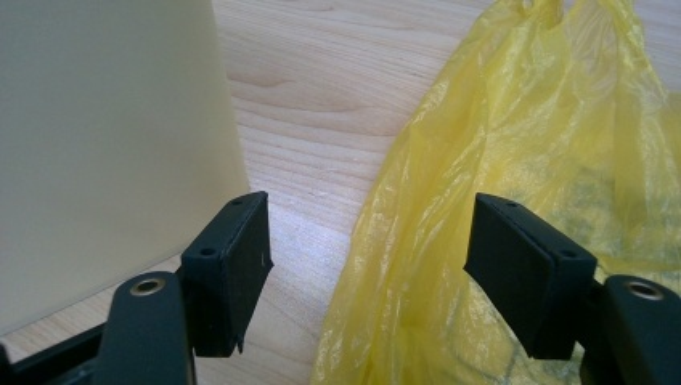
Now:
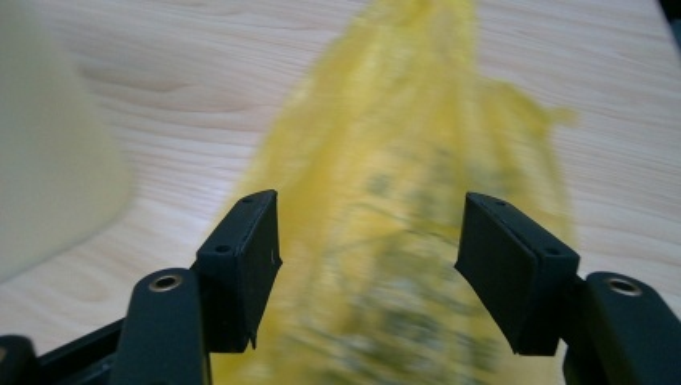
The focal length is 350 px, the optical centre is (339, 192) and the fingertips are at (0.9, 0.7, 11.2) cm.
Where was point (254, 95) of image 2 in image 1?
[360, 95]
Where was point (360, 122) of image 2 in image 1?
[495, 131]
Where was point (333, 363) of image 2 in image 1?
out of view
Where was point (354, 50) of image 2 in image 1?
[479, 52]
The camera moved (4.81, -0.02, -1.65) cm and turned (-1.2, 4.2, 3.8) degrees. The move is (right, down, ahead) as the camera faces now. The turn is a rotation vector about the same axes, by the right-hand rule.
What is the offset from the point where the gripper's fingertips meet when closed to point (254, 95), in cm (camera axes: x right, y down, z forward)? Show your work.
Match in image 1: (360, 95)
Lens distortion: small
With the camera's turn undone = (360, 95) rotated by (1.2, -4.2, -3.8) degrees = (328, 87)
Shift in x = 328 - 254 = 74 px
Pixels from centre = 328 - 339 = -11 px
Depth = (focal length * move right - pixels from centre * move ahead) / shift = (350 * 4.81 - (-11) * (-1.65)) / 74 = (1683.5 - 18.15) / 74 = 1665.35 / 74 = 22.5 cm
Right of the camera = (x - centre x) * depth / focal length = (254 - 339) * 22.5 / 350 = -5.5 cm
Down from the camera = (y - centre y) * depth / focal length = (95 - 192) * 22.5 / 350 = -6.2 cm
From the fingertips = (right, down, depth) - fingertips = (-5.5, -6.2, 22.5) - (0.9, 0.7, 11.2) = (-6.4, -6.9, 11.3) cm
If I closed now, would that point be between the fingertips? no
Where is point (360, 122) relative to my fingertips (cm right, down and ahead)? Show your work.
Match in image 1: (495, 131)
Lens distortion: small
With the camera's turn undone = (495, 131) rotated by (1.2, -4.2, -3.8) degrees = (461, 116)
Shift in x = 461 - 360 = 101 px
Pixels from centre = 461 - 339 = 122 px
Depth = (focal length * move right - pixels from centre * move ahead) / shift = (350 * 4.81 - 122 * (-1.65)) / 101 = (1683.5 - (-201.3)) / 101 = 1884.8 / 101 = 18.7 cm
Right of the camera = (x - centre x) * depth / focal length = (360 - 339) * 18.7 / 350 = 1.1 cm
Down from the camera = (y - centre y) * depth / focal length = (122 - 192) * 18.7 / 350 = -3.7 cm
From the fingertips = (right, down, depth) - fingertips = (1.1, -3.7, 18.7) - (0.9, 0.7, 11.2) = (0.2, -4.4, 7.5) cm
If I closed now, would that point be between the fingertips? no
